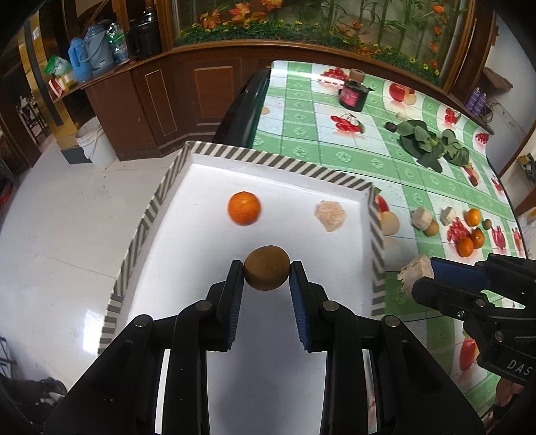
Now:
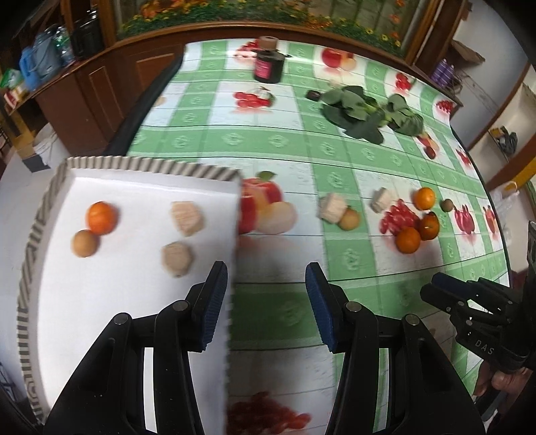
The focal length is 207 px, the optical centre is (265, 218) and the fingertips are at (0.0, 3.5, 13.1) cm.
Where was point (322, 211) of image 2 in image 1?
[415, 220]
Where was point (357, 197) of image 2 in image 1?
[432, 213]
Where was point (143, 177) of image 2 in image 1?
[282, 176]
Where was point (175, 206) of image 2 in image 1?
[323, 204]
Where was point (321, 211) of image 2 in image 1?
[415, 221]
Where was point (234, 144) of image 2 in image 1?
[345, 161]
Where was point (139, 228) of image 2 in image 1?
[285, 220]
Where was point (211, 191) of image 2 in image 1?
[340, 197]
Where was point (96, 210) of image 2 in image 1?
[245, 198]
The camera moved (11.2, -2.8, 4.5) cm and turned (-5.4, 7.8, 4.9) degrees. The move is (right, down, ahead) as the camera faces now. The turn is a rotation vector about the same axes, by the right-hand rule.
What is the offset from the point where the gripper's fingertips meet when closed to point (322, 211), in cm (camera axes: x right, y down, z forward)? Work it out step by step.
Same point in image 1: (415, 220)
Lens distortion: too large to triangulate
Depth by eye ≈ 20.3 cm
Right of the camera ≈ 5.7 cm
Down from the camera ≈ -0.8 cm
From the fingertips = (right, down, depth) - fingertips = (5.7, -0.8, 20.3) - (0.0, 3.5, 13.1) = (5.7, -4.3, 7.2) cm
Would the fingertips close on that exact spot? no
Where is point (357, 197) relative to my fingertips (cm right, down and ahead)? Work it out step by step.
Same point in image 1: (432, 213)
Lens distortion: too large to triangulate
Depth by eye ≈ 23.2 cm
Right of the camera ≈ 11.1 cm
Down from the camera ≈ -2.5 cm
From the fingertips = (right, down, depth) - fingertips = (11.1, -2.5, 23.2) - (0.0, 3.5, 13.1) = (11.1, -6.0, 10.1) cm
Would the fingertips close on that exact spot? no
